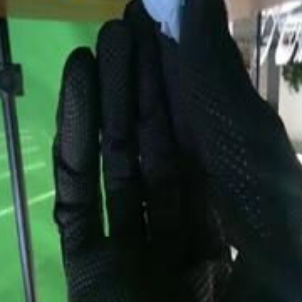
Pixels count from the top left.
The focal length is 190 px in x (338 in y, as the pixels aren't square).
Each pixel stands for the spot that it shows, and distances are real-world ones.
Operator: What's the straight distance from the spot at <30, 274> over to the spot at <47, 282>?
Robot: 88.1 cm
Operator: How far is the spot at <44, 259> from the spot at <25, 262>?
Robot: 85.3 cm
Operator: Say the depth of the spot at <47, 279>.
Robot: 110.2 cm
